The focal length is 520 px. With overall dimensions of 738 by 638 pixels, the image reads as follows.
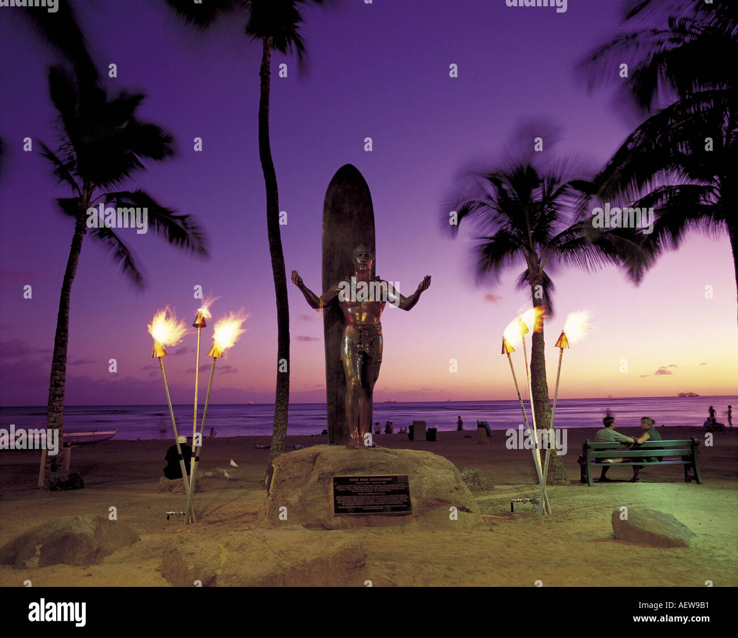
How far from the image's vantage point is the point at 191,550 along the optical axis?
14.9 feet

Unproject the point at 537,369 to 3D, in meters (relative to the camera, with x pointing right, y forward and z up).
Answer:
(4.04, 12.40, -1.22)

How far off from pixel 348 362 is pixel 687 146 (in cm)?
1006

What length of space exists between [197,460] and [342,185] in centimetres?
508

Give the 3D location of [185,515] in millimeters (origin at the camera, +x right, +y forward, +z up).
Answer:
(-2548, 7207, -2730)

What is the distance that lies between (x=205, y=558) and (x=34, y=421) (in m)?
75.8

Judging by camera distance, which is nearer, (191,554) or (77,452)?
(191,554)

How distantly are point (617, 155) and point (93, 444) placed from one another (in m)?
27.2

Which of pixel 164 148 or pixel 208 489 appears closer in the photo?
pixel 208 489

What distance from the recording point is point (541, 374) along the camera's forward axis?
40.7 ft

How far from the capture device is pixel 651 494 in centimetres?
912

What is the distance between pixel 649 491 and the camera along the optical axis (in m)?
9.45

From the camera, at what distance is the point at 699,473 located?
1059 centimetres

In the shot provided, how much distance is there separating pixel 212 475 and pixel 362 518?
813 cm

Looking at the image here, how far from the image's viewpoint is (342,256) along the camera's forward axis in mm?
8859

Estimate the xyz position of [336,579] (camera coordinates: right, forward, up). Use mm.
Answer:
(-267, 4305, -2164)

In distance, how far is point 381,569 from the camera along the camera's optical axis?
15.5ft

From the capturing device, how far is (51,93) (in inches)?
524

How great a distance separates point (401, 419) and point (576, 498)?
63315 millimetres

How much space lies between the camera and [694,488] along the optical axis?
980 cm
